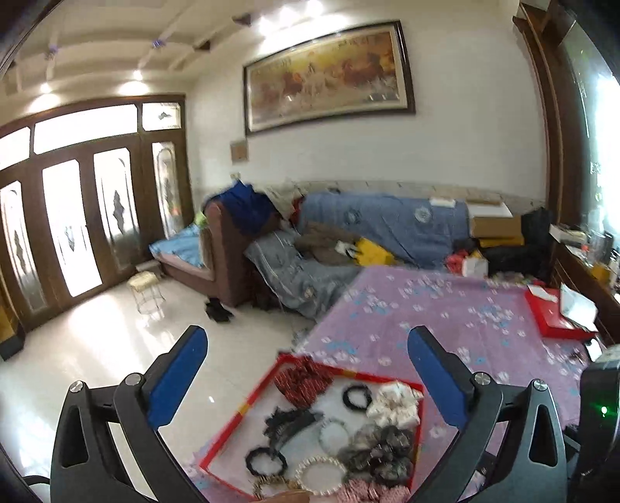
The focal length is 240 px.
Compared with the spot at pixel (154, 224), is the spot at pixel (491, 396) closer to the camera?
Options: No | Yes
Yes

Tell me the distance from the viewpoint to the tray @ (248, 402).
Options: 49 centimetres | 20 centimetres | 32 centimetres
32 centimetres

Is the spot at pixel (493, 178) less than 100 centimetres out from the lens?
Options: No | Yes
No

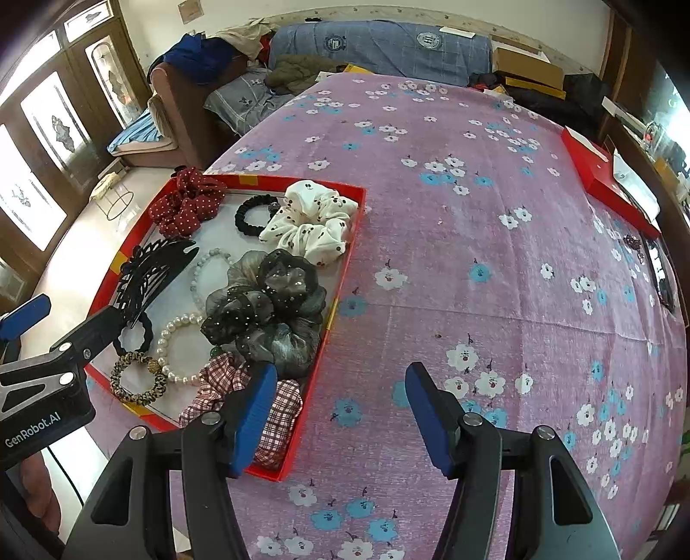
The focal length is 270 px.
Compared with the spot at pixel (204, 231), is the spot at pixel (275, 478) closer to the camera?
Options: No | Yes
Yes

Tell me the distance from the viewpoint to the grey organza scrunchie @ (268, 310).
Options: 6 centimetres | 18 centimetres | 10 centimetres | 31 centimetres
18 centimetres

Is the spot at pixel (241, 309) less than 21 centimetres out from the lens?
Options: Yes | No
Yes

